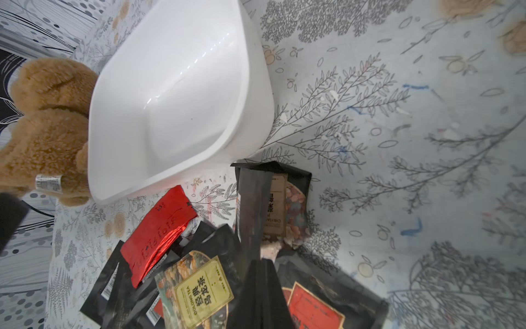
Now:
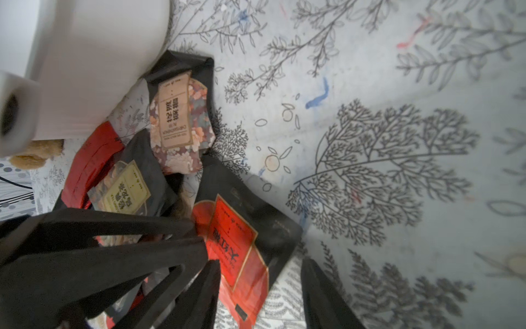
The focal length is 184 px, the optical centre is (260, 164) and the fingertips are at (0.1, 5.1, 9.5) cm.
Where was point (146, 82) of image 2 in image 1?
[234, 166]
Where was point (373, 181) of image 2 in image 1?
[465, 309]
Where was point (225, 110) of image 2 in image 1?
[318, 213]
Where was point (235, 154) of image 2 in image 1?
[326, 252]
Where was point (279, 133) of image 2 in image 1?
[373, 247]
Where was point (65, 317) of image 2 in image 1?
out of view
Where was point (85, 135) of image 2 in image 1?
[154, 193]
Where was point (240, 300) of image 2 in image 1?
out of view
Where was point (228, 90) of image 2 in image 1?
[323, 199]
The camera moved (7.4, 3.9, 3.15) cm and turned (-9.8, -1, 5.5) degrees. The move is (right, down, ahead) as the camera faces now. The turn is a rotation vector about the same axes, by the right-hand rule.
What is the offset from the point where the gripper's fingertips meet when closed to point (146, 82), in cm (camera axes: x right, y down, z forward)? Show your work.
Same point in image 1: (234, 166)
Lens distortion: small
With the camera's turn undone = (234, 166) rotated by (9.8, 1, -5.5) degrees = (236, 137)
Shift in x = 236 − 146 = 90 px
Pixels from centre = 236 − 260 = -24 px
Depth = (focal length × move right − pixels from centre × move ahead) / shift = (184 × 7.4 − (-24) × 3.15) / 90 = (1361.6 − (-75.6)) / 90 = 1437.2 / 90 = 16.0 cm
Right of the camera ≈ -9.9 cm
Down from the camera ≈ -6.6 cm
From the fingertips = (right, down, depth) − fingertips = (-9.9, -6.6, 16.0) − (0.1, 5.1, 9.5) = (-10.0, -11.7, 6.5) cm
Between the fingers? no
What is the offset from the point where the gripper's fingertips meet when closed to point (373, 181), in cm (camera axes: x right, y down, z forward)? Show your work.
Same point in image 1: (465, 309)
Lens distortion: small
With the camera's turn undone = (465, 309) rotated by (9.8, 1, -5.5) degrees = (462, 248)
Shift in x = 462 − 373 = 89 px
Pixels from centre = 462 − 260 = 202 px
Depth = (focal length × move right − pixels from centre × move ahead) / shift = (184 × 7.4 − 202 × 3.15) / 89 = (1361.6 − 636.3) / 89 = 725.3 / 89 = 8.1 cm
Right of the camera = (x − centre x) × depth / focal length = (373 − 260) × 8.1 / 184 = 5.0 cm
Down from the camera = (y − centre y) × depth / focal length = (181 − 164) × 8.1 / 184 = 0.7 cm
From the fingertips = (right, down, depth) − fingertips = (5.0, 0.7, 8.1) − (0.1, 5.1, 9.5) = (4.9, -4.4, -1.4) cm
Between the fingers? no
